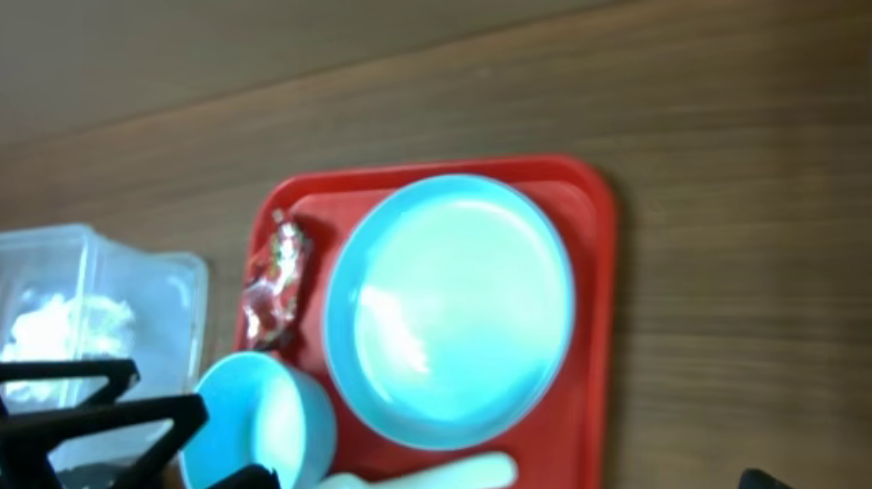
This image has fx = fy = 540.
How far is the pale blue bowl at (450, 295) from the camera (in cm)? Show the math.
Physical size ≈ 18.6 cm
Opposite edges: (405, 445), (493, 181)
Size in the image = √((493 − 405)² + (445 − 181)²) = 278 px
Depth = focal length × physical size / size in the image = 540 × 18.6 / 278 = 36.1 cm
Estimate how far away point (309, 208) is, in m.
0.442
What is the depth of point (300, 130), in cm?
46.7
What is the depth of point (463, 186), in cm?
37.6
